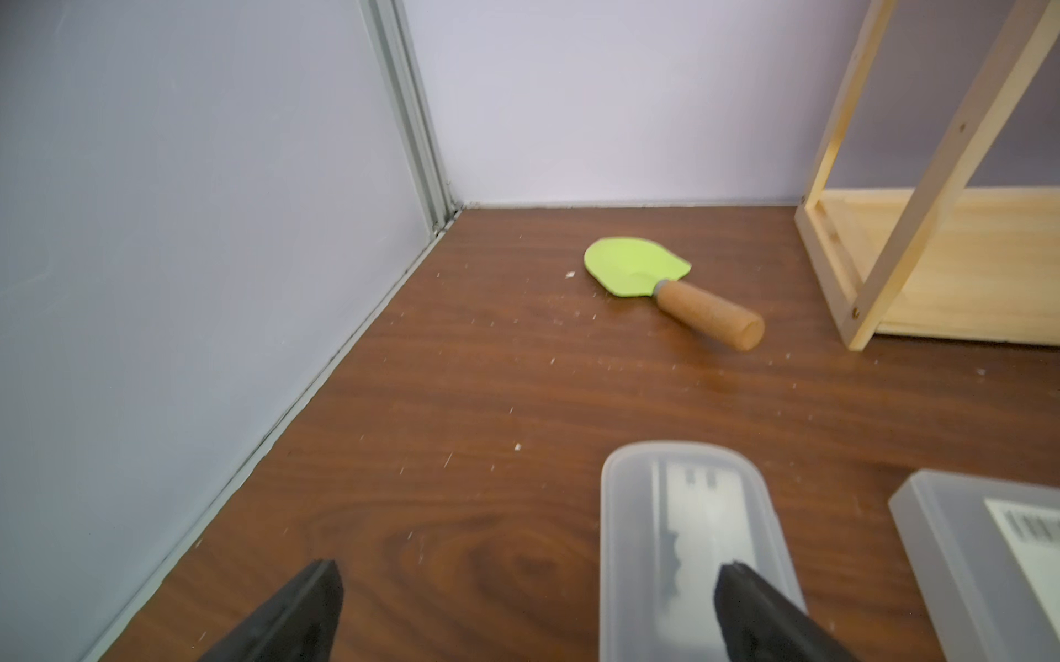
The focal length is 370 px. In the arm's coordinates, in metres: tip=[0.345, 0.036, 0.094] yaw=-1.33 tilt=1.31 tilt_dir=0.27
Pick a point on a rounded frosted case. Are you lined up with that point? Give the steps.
Rounded frosted case: at (688, 516)
Where the gripper would land if lowered straight down: (553, 653)
Error right in the picture ≈ 0.067 m
Error up in the picture ≈ 0.046 m
Picture right, in the arm's axes = (cos(yaw), sin(yaw)) = (cos(-1.33), sin(-1.33)) = (0.238, -0.971)
Picture up, in the arm's axes = (-sin(yaw), cos(yaw)) = (0.971, 0.238)
Move = error right * picture right + error up * picture up = 0.067 * (0.238, -0.971) + 0.046 * (0.971, 0.238) = (0.061, -0.054) m
Goal = tip + move = (0.345, 0.036) + (0.061, -0.054) = (0.406, -0.018) m
Length of the move = sqrt(0.061^2 + (-0.054)^2) = 0.081 m
Lined up (within 0.02 m)? 0.081 >= 0.02, so no
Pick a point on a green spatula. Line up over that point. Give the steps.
Green spatula: at (636, 269)
Where the gripper would land if lowered straight down: (553, 653)
Error right in the picture ≈ 0.085 m
Error up in the picture ≈ 0.250 m
Picture right, in the arm's axes = (cos(yaw), sin(yaw)) = (cos(-1.33), sin(-1.33)) = (0.238, -0.971)
Picture up, in the arm's axes = (-sin(yaw), cos(yaw)) = (0.971, 0.238)
Move = error right * picture right + error up * picture up = 0.085 * (0.238, -0.971) + 0.250 * (0.971, 0.238) = (0.263, -0.023) m
Goal = tip + move = (0.345, 0.036) + (0.263, -0.023) = (0.608, 0.013) m
Length of the move = sqrt(0.263^2 + (-0.023)^2) = 0.264 m
Already lined up (within 0.02 m)? 0.264 >= 0.02, so no
